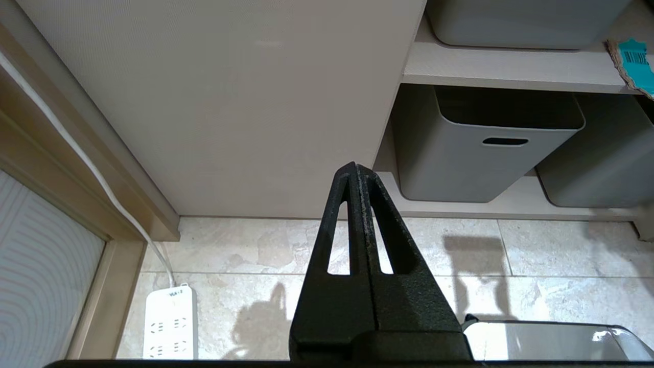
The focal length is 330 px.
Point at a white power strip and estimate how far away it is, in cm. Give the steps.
Pixel: (170, 322)
Edge pixels: (145, 321), (196, 321)
Size in pixels = 196 - 145 = 51 px
Physical size ≈ 10.5 cm
Distance = focal length * physical size / size in pixels = 330 * 10.5 / 51 = 67.9 cm
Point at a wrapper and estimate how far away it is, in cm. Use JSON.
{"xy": [636, 64], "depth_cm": 47.5}
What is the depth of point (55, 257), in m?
0.532
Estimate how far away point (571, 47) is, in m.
0.471
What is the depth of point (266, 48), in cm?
38.4
